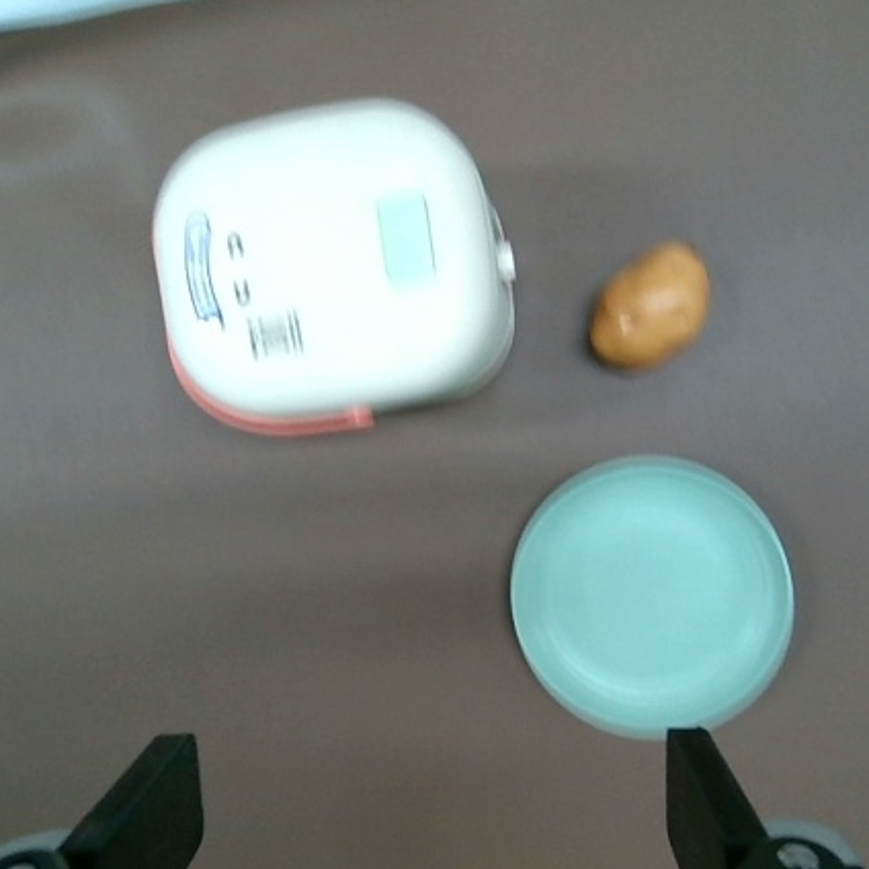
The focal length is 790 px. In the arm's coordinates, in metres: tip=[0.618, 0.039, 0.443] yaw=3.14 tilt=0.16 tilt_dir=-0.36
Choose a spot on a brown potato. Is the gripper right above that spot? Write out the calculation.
Brown potato: pixel (652, 308)
Spot straight below the gripper: (569, 480)
Offset right in the picture ~ 0.059 m
Offset up in the picture ~ 0.119 m
Picture right, in the arm's axes = (cos(yaw), sin(yaw)) = (cos(3.14), sin(3.14)) = (-1.000, 0.002)
Picture up, in the arm's axes = (-sin(yaw), cos(yaw)) = (-0.002, -1.000)
Move = offset right * picture right + offset up * picture up = 0.059 * (-1.000, 0.002) + 0.119 * (-0.002, -1.000) = (-0.059, -0.119) m
New position = tip + move = (0.618, 0.039) + (-0.059, -0.119) = (0.559, -0.080) m
Distance to move = sqrt((-0.059)**2 + (-0.119)**2) = 0.133 m
Lined up (within 0.02 m)? 0.133 >= 0.02, so no
